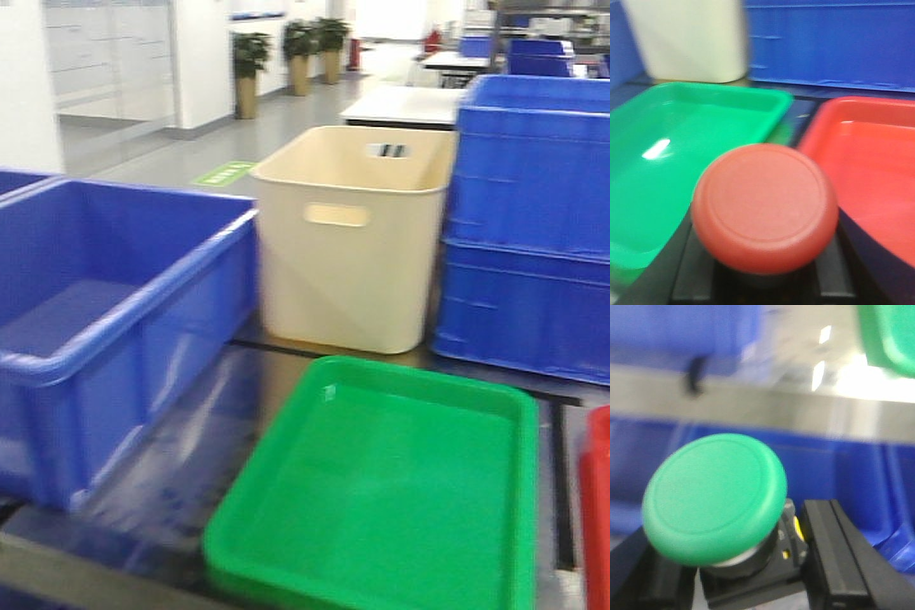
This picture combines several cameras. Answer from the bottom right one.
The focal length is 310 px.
Which is farther out, the green push button near (714, 497) or the surface at (851, 473)?

The surface at (851, 473) is the more distant one.

what depth is the surface at (897, 601) at
Round it.

Its depth is about 7 centimetres.

Check whether the surface at (803, 335) lies at a greater depth than the surface at (756, 332). Answer yes or no.

Yes.

What's the camera depth reading for the surface at (668, 328)? Round it.

Around 28 centimetres.

Is the distance from the camera to the surface at (868, 399) smaller than the distance from the camera to the surface at (797, 322)? Answer yes or no.

Yes.

